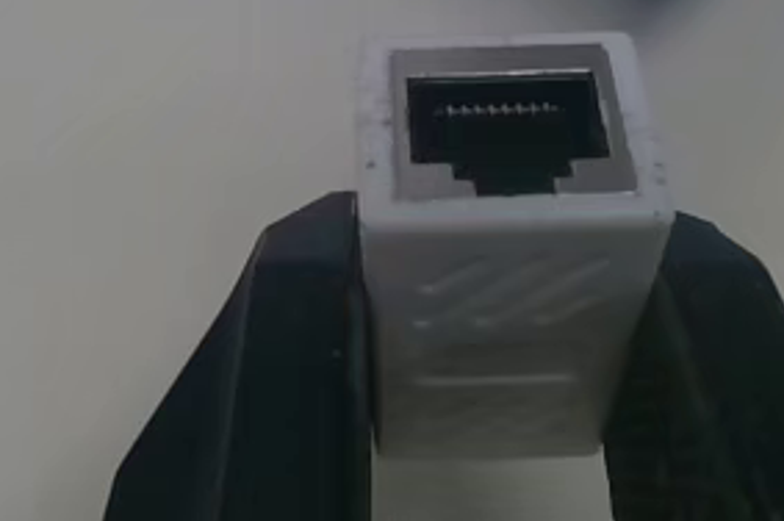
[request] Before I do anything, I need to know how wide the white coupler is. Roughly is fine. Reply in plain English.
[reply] I'd say 20 mm.
